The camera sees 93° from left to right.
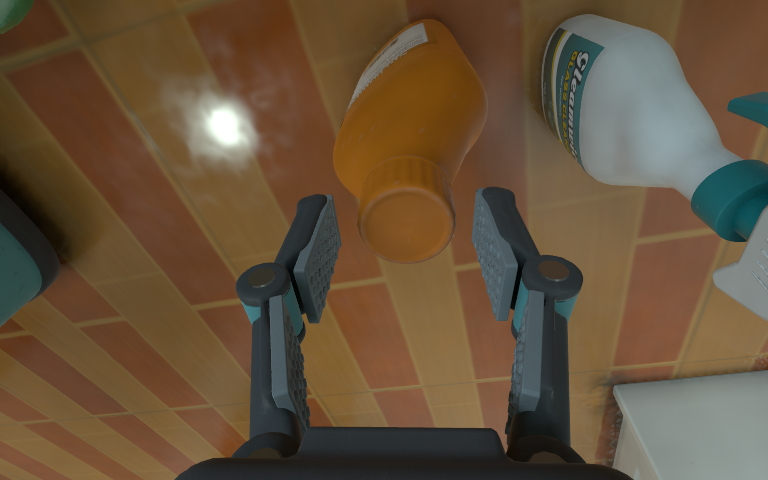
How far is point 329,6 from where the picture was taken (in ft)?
1.03

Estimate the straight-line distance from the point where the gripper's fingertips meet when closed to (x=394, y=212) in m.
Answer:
0.01

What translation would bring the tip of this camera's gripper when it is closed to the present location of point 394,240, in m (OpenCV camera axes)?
(-0.003, 0.002, 0.010)

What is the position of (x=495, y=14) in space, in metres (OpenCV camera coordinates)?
(0.095, -0.191, 0.311)

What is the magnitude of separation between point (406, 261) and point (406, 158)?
0.04 m

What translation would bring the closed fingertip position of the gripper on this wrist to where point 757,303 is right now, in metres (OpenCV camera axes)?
(0.150, 0.028, 0.018)

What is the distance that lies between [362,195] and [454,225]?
0.127 ft

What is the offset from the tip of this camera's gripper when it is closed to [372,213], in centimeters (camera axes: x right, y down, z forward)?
(-1.2, -0.9, 0.3)

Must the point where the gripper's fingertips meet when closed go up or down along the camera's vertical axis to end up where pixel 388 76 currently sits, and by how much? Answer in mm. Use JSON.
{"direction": "up", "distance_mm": 89}

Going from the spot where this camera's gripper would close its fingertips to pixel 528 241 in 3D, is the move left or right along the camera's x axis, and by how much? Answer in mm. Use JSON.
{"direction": "right", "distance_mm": 36}

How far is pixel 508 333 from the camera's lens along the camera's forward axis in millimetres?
559

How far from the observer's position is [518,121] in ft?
1.20

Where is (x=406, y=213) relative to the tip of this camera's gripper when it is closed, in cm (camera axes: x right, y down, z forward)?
(0.1, -0.8, 0.2)

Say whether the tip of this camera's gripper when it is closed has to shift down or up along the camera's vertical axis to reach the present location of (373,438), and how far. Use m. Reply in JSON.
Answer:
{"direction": "down", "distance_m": 0.033}

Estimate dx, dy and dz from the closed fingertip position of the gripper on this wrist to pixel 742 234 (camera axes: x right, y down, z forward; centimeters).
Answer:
(14.6, -0.1, 2.2)

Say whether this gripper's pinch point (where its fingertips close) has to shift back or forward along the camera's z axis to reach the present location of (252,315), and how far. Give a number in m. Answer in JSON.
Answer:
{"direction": "back", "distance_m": 0.033}

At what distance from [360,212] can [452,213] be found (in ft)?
0.11

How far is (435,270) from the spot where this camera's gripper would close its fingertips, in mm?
361

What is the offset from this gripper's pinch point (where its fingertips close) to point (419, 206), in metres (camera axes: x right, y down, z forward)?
(0.006, -0.011, 0.000)

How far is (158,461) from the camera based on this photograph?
3.010ft
